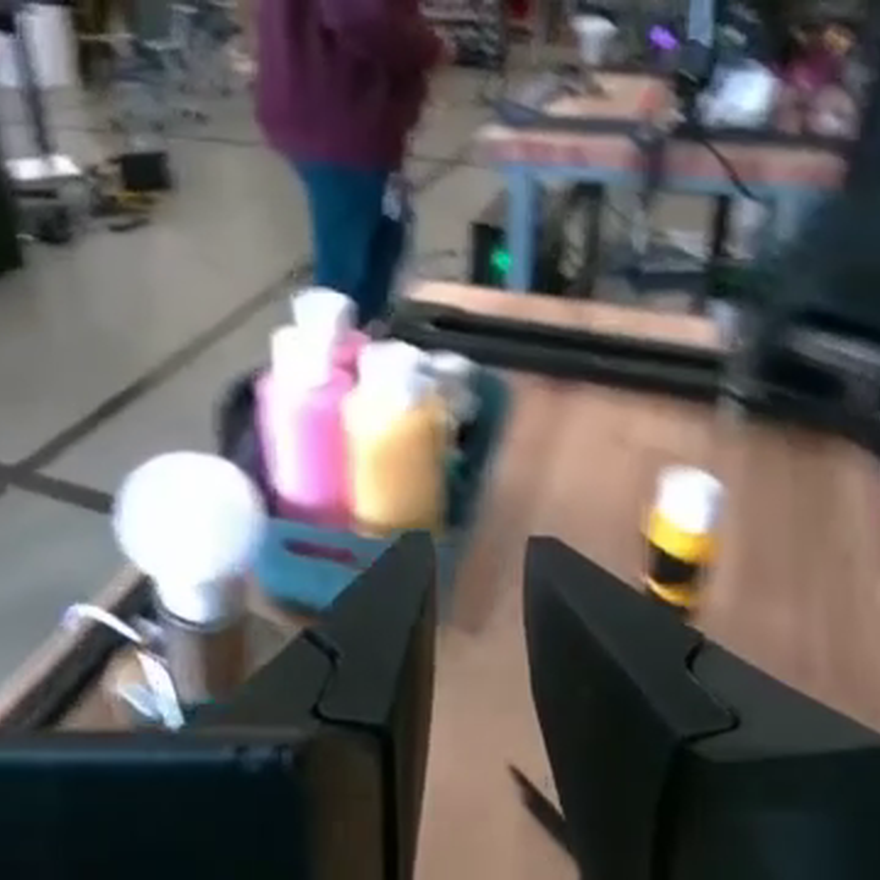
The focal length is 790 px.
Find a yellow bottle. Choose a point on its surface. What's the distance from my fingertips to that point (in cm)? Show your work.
Where the fingertips would meet: pixel (489, 585), depth ≈ 11.0 cm
Yellow bottle: pixel (392, 411), depth ≈ 39.8 cm
Ahead = object depth − fingertip depth = 39.8 − 11.0 = 28.8 cm
Right of the fingertips ≈ -2.2 cm
Down from the fingertips ≈ -3.6 cm
Total distance = √(ahead² + right² + down²) = √(28.8² + (-2.2)² + (-3.6)²) = 29.1 cm
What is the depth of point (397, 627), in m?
0.077
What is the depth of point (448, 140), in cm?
512.7
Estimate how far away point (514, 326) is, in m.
0.784
